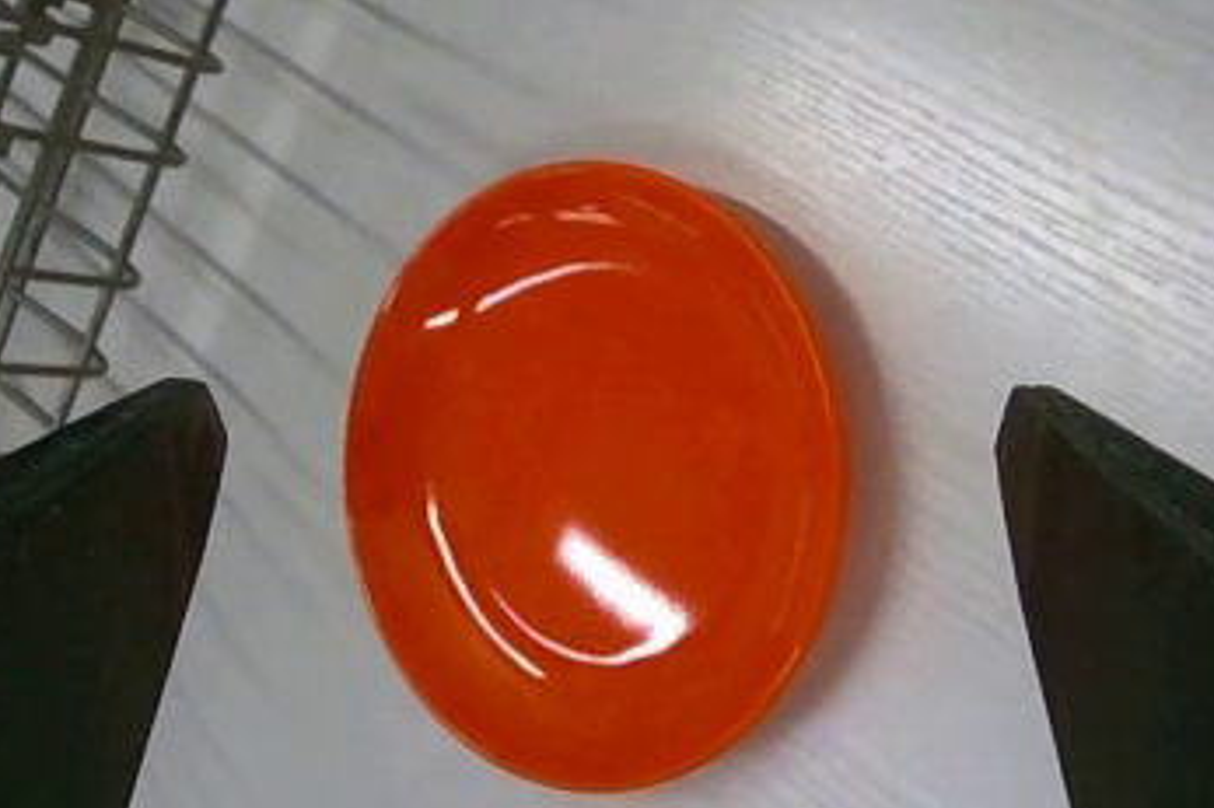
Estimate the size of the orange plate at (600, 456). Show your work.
Actual span ≈ 14.7 cm
Edge pixels: (598, 166), (598, 788)
Apparent span = 788 - 166 = 622 px
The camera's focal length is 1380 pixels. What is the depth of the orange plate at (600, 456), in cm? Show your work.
Depth = focal length × actual span / apparent span = 1380 × 14.7 / 622 = 32.6 cm
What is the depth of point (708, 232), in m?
0.318
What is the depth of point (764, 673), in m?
0.300
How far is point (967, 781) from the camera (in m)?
0.286
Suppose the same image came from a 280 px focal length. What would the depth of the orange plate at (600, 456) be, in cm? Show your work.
Depth = focal length × actual span / apparent span = 280 × 14.7 / 622 = 6.6 cm
